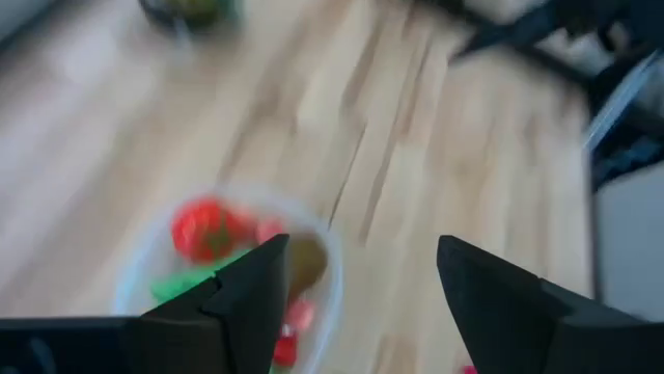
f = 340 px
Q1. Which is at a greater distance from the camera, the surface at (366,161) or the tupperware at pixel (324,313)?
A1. the surface at (366,161)

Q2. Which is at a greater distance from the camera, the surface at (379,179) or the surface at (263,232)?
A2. the surface at (379,179)

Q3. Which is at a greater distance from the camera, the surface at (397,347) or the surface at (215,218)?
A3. the surface at (397,347)

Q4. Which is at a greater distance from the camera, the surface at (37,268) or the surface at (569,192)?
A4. the surface at (569,192)

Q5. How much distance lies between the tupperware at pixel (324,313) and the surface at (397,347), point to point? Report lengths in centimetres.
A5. roughly 8.5 cm

